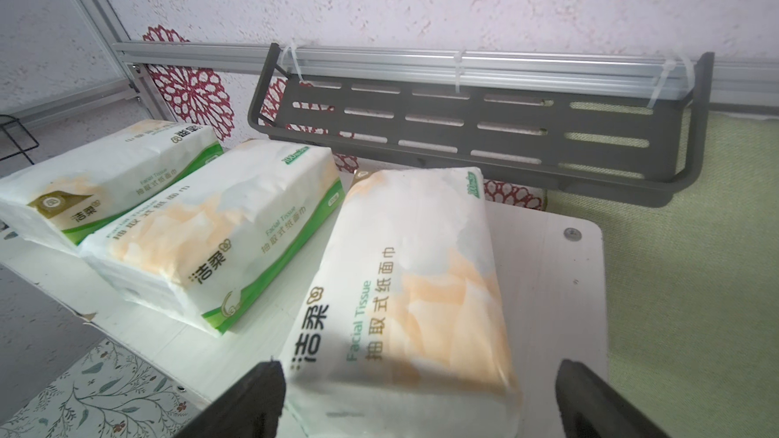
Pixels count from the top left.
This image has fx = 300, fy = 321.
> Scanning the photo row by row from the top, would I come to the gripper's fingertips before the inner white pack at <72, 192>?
no
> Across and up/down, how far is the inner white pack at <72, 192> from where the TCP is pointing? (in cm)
25.2 centimetres left, then 0.5 centimetres up
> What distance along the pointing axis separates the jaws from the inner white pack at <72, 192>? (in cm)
about 13.1 centimetres
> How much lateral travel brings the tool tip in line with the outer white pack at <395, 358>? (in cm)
0.9 centimetres left
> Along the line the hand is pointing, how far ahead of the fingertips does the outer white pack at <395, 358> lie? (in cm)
about 0.8 centimetres
